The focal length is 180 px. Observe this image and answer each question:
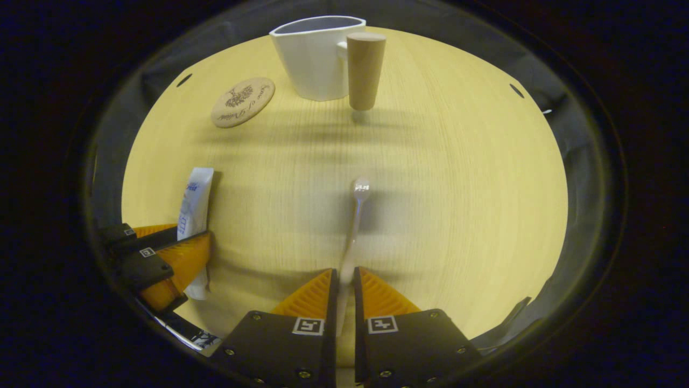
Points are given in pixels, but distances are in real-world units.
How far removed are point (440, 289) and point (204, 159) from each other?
318mm

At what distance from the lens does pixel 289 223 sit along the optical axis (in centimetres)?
14.9

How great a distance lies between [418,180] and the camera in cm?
15.0

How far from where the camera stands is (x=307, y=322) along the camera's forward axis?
63 mm

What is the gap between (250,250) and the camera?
14.7 cm

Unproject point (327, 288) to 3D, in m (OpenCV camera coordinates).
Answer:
(-0.013, 0.074, 0.110)

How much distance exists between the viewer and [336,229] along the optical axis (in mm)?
147

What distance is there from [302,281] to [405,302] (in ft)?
0.319

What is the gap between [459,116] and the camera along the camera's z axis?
0.508ft

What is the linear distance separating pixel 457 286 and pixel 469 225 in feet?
0.260

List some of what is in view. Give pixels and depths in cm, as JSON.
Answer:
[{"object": "toothbrush", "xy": [353, 231], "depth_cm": 14.4}]

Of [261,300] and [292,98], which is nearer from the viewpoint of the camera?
[261,300]

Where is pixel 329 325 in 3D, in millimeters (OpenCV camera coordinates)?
(-8, 75, 67)

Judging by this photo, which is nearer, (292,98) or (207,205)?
(207,205)

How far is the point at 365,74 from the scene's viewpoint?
0.083 meters

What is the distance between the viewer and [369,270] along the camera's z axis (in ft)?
0.470

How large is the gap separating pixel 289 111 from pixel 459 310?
0.332 meters
